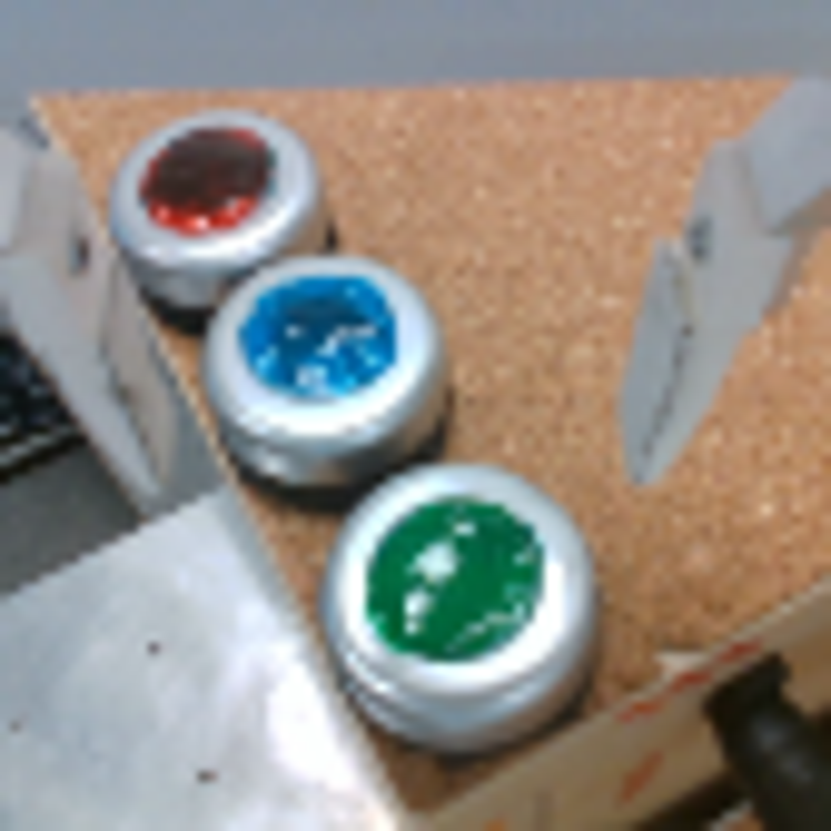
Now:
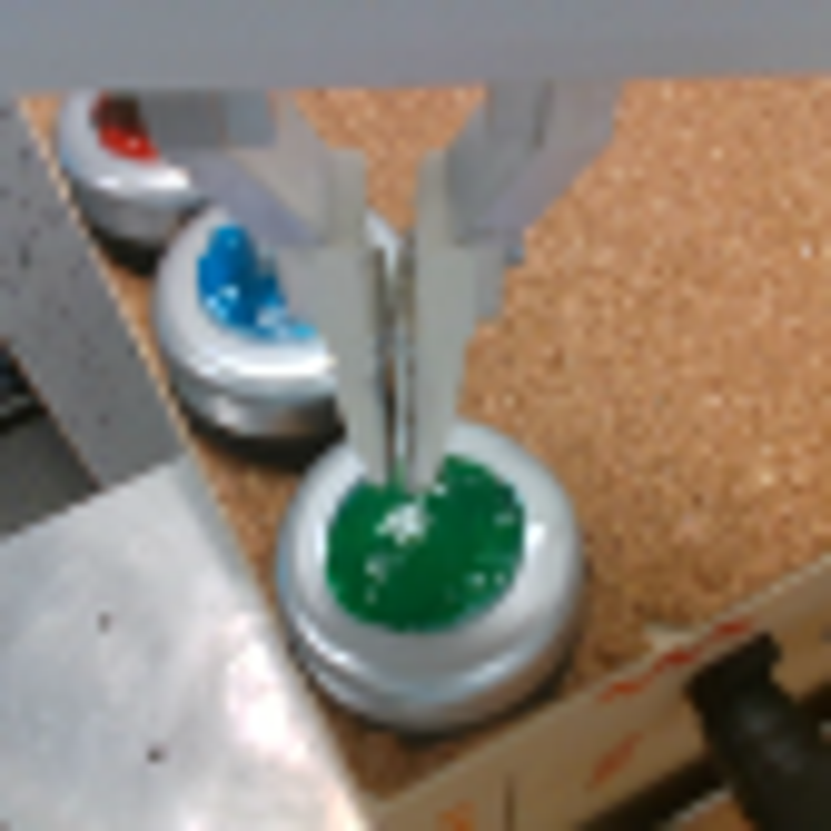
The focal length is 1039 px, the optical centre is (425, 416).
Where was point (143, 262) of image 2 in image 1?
[193, 322]
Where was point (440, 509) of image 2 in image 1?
[468, 549]
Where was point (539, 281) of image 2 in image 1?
[550, 329]
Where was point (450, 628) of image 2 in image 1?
[480, 656]
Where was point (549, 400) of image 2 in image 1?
[565, 442]
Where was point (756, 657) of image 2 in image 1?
[767, 677]
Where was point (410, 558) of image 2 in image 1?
[443, 595]
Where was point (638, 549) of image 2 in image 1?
[648, 578]
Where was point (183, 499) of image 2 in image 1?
[223, 530]
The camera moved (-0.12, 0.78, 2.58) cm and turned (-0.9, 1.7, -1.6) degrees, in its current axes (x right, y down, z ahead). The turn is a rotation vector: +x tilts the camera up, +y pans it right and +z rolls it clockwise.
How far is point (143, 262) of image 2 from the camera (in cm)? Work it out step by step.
In image 1: (193, 322)
Lens distortion: small
With the camera's turn undone = (193, 322) rotated by (0.9, -1.7, 1.6) degrees = (163, 298)
Disparity in y = 298 - 262 = 36 px
Pixels from centre = 298 - 416 = -118 px
Depth = (focal length * move down - pixels from centre * move ahead) / disparity = (1039 * 0.78 - (-118) * 2.58) / 36 = (810.42 - (-304.44)) / 36 = 1114.86 / 36 = 31.0 cm
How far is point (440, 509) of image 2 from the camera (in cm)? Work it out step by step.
In image 1: (468, 549)
Lens distortion: small
With the camera's turn undone = (468, 549) rotated by (0.9, -1.7, 1.6) degrees = (434, 533)
Disparity in y = 533 - 509 = 24 px
Pixels from centre = 533 - 416 = 117 px
Depth = (focal length * move down - pixels from centre * move ahead) / disparity = (1039 * 0.78 - 117 * 2.58) / 24 = (810.42 - 301.86) / 24 = 508.56 / 24 = 21.2 cm
